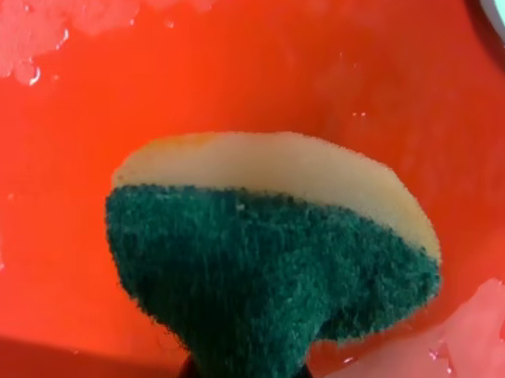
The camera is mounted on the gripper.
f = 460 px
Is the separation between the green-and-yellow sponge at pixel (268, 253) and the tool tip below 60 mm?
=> Yes.
